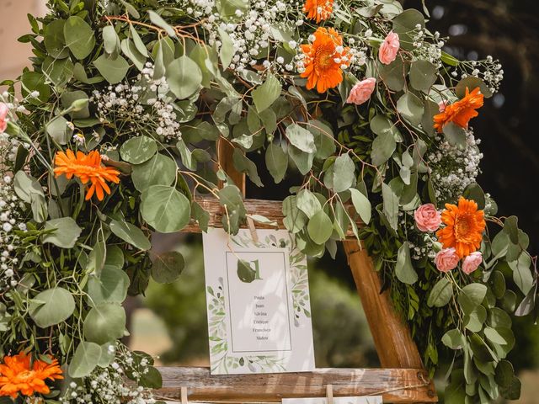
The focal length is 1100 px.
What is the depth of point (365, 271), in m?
1.77
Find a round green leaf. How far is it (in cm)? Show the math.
Position in the image: (165, 209)
Endpoints: (142, 193), (187, 224)
Span in pixels = √((187 - 142)² + (224 - 193)²) = 55 px
Real span ≈ 7.2 cm
Depth = focal length × real span / span in pixels = 1100 × 7.2 / 55 = 144.0 cm
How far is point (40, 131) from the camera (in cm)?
145.3
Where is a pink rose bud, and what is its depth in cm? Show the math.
Position in the image: (389, 48)
Endpoints: (384, 64), (394, 33)
Span in pixels = √((394 - 384)² + (64 - 33)²) = 33 px
Real span ≈ 4.8 cm
Depth = focal length × real span / span in pixels = 1100 × 4.8 / 33 = 160.0 cm
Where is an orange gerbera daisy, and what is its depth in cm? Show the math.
Position in the image: (86, 171)
Endpoints: (56, 156), (117, 183)
Span in pixels = √((117 - 56)² + (183 - 156)²) = 67 px
Real span ≈ 8.6 cm
Depth = focal length × real span / span in pixels = 1100 × 8.6 / 67 = 141.2 cm
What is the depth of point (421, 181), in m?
1.72
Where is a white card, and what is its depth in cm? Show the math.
Position in the image: (257, 303)
Endpoints: (243, 229), (269, 372)
Span in pixels = √((269 - 243)² + (372 - 229)²) = 145 px
Real span ≈ 21.7 cm
Depth = focal length × real span / span in pixels = 1100 × 21.7 / 145 = 164.6 cm
